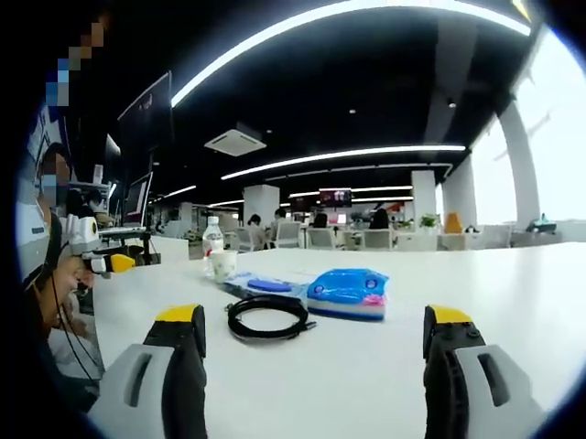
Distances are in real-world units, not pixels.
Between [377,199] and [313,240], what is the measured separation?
10.235ft

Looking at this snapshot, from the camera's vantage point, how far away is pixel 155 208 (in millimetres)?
4579

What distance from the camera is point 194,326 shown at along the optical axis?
0.258 feet

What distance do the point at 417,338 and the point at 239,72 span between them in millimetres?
2925

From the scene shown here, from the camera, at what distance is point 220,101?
239.4 centimetres

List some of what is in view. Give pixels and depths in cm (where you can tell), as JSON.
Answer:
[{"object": "bottle", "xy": [212, 240], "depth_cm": 48.9}, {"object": "packet", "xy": [261, 285], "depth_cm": 38.7}, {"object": "cable", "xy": [268, 317]}, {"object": "person", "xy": [50, 274]}]

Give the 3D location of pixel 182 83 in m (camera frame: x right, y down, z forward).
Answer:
(-1.725, -1.858, 1.639)

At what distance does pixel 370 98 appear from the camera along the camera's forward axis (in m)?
2.486

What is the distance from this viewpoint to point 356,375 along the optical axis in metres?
0.147

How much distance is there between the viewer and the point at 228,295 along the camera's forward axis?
37.3 centimetres

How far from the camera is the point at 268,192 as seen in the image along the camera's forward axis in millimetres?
5568

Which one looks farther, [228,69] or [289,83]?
[289,83]

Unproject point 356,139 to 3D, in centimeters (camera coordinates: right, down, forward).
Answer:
(96.8, -183.6, 392.1)

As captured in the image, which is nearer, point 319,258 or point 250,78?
point 319,258

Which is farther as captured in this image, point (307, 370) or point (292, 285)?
point (292, 285)

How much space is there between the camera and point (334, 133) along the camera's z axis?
374.6 centimetres

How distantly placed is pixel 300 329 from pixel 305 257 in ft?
2.351

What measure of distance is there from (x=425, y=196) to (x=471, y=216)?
5.682ft
